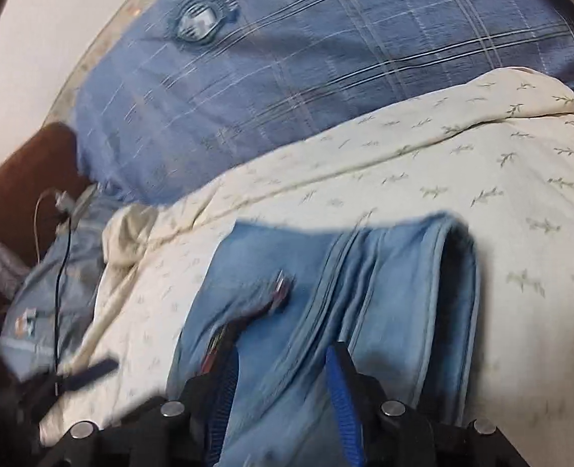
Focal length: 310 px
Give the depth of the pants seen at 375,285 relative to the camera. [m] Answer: 0.158 m
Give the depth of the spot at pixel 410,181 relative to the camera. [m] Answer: 0.273 m
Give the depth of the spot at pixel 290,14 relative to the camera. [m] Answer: 0.400 m
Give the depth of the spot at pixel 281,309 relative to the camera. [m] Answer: 0.178 m
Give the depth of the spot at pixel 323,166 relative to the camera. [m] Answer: 0.389 m
